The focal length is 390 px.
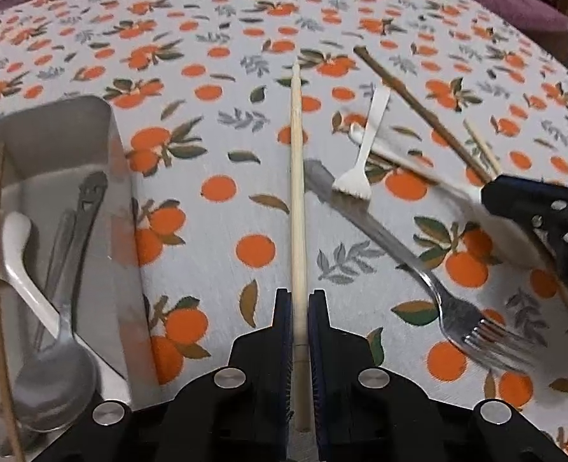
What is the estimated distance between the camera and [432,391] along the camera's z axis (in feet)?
0.54

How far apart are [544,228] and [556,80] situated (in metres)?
0.36

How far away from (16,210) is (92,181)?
5.7cm

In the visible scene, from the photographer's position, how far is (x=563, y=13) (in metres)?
0.89

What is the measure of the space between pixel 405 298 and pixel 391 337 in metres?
0.02

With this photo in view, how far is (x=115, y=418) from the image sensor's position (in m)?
0.07

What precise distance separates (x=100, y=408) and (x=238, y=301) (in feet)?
0.39

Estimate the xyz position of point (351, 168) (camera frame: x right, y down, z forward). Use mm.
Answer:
(44, -40, 248)

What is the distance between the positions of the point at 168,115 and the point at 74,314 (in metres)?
0.16

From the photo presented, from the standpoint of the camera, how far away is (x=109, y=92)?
290mm

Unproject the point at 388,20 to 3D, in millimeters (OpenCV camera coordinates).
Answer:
(123, -249, 404)

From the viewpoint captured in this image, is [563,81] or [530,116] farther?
[563,81]

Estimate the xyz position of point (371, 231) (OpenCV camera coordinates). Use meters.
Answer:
(0.049, 0.000, 0.217)

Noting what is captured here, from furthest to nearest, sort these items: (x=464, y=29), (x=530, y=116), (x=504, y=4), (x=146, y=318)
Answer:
(x=504, y=4) → (x=464, y=29) → (x=530, y=116) → (x=146, y=318)

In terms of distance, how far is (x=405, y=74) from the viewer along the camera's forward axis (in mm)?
326

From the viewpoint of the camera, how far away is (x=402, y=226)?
8.73 inches

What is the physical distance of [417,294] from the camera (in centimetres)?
19.6

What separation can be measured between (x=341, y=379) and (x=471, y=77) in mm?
360

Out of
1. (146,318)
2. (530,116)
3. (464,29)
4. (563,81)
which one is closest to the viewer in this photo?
(146,318)

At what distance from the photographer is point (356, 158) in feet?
0.84

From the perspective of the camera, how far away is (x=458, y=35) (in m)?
0.40

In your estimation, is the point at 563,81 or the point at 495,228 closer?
the point at 495,228

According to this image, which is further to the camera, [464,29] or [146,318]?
[464,29]
